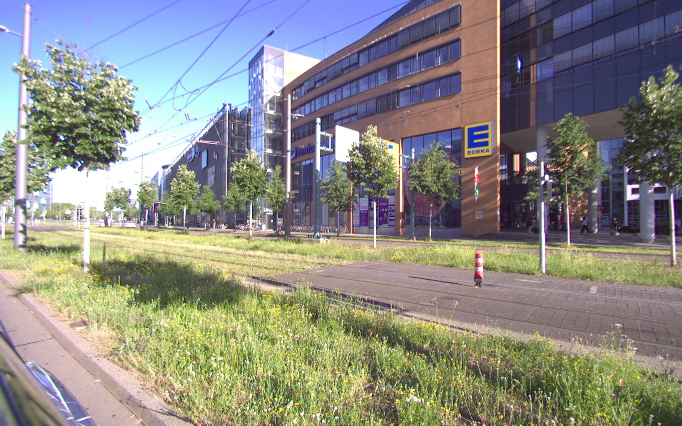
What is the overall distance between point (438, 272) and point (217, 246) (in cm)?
1489

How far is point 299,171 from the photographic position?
57.6 m

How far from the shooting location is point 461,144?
33743 millimetres

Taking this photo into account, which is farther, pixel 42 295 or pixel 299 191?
pixel 299 191

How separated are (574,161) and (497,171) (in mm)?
10115

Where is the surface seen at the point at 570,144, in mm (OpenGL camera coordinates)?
(14346, 4009, -21635)

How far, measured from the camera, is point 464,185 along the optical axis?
110 ft

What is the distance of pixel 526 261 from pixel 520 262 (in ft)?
5.45

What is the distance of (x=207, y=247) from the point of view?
22.2 m

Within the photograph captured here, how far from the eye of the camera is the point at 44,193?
55.2 feet

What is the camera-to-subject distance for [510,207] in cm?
4315

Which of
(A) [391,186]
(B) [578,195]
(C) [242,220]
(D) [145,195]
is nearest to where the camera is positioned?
(A) [391,186]

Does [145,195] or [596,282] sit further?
[145,195]

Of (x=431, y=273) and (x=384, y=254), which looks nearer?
(x=431, y=273)

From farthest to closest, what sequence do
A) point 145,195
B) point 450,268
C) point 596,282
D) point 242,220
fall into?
point 242,220 > point 145,195 > point 450,268 > point 596,282

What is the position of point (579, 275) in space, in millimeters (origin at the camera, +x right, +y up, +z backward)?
(7174, -1826, -10445)

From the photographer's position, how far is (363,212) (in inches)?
1689

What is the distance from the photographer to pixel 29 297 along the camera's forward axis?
6.31 meters

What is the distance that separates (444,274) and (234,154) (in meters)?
63.1

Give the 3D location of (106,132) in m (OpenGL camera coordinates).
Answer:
(-5.43, 1.81, -8.39)

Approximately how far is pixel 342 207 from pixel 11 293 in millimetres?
28957

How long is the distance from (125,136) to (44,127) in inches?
66.5

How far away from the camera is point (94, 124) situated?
8228mm
